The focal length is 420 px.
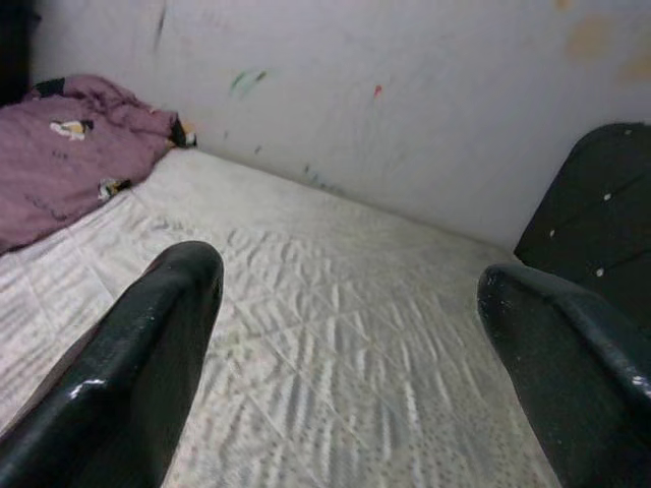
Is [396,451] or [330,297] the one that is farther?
[330,297]

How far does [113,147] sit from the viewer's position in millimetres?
1105

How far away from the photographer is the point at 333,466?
1.733 ft

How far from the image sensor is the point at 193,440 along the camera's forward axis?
0.498 metres

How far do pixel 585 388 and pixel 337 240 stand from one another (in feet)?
3.520

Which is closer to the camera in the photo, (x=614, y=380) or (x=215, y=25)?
(x=614, y=380)

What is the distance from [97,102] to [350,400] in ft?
3.943

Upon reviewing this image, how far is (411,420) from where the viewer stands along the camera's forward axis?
645 mm

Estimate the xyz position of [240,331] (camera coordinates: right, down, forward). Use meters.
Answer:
(-0.149, 0.152, 0.694)

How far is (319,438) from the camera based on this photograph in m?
0.559

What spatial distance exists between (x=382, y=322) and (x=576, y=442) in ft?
2.642

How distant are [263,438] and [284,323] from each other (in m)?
0.243

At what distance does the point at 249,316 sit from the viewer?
0.736 m

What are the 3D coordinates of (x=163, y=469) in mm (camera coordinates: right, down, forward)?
(-30, 41, 74)

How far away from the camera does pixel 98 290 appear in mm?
672

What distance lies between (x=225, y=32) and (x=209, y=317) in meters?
1.400

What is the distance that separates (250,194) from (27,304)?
0.695 m

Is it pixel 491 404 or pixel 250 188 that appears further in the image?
pixel 250 188

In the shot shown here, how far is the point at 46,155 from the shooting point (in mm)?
970

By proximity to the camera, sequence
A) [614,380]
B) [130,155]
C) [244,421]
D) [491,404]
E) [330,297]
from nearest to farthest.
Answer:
[614,380] < [244,421] < [491,404] < [330,297] < [130,155]

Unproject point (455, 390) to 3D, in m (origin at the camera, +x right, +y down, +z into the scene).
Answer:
(0.229, 0.270, 0.743)

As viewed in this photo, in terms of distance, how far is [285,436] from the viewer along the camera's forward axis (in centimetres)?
54.4

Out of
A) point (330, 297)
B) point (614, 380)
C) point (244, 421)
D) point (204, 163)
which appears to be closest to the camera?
point (614, 380)
